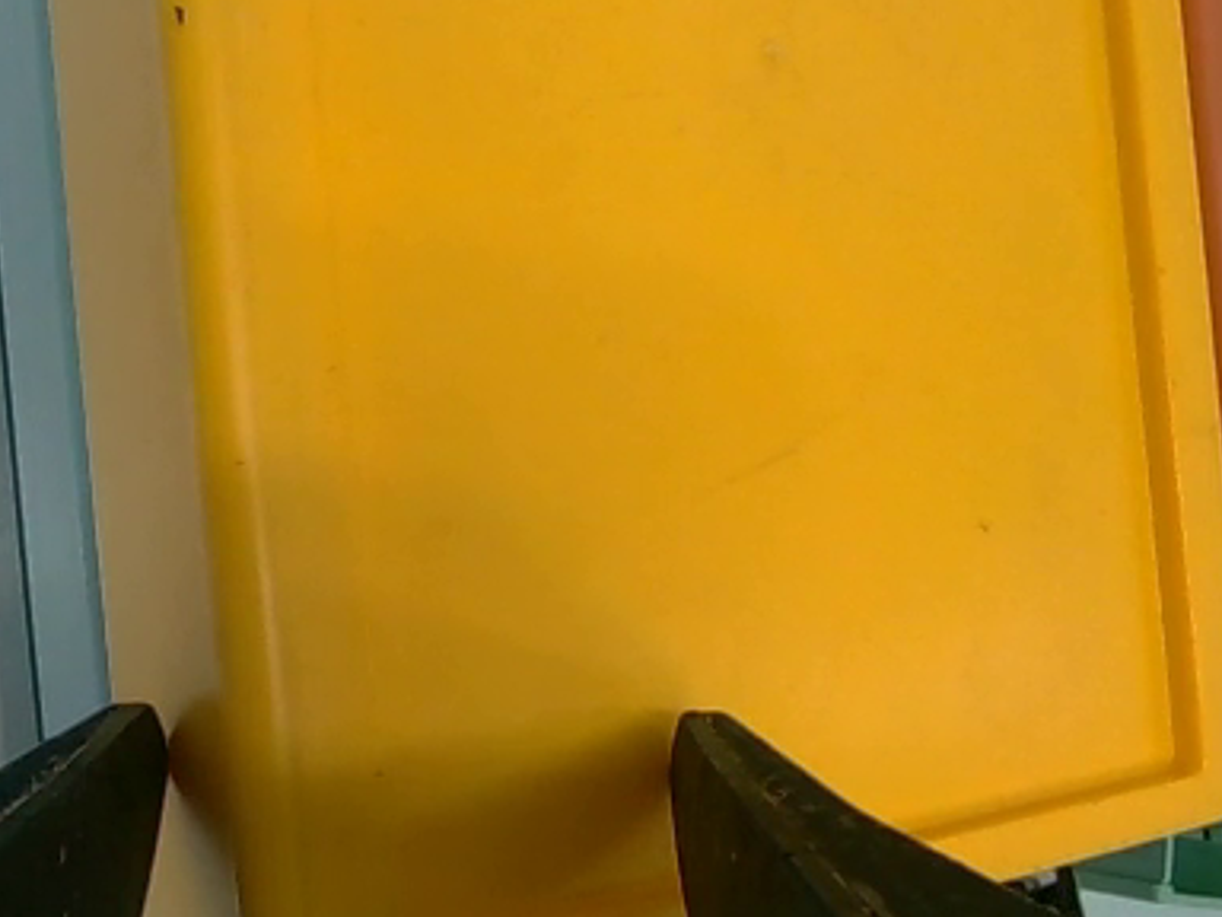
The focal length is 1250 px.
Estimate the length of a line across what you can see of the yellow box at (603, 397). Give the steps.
Real size ≈ 15.9 cm
Opposite edges: (93, 446), (1208, 339)
Size in the image = √((1208 - 93)² + (446 - 339)²) = 1120 px
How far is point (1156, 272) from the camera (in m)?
0.176
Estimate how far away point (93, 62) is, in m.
0.149
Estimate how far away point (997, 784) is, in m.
0.168
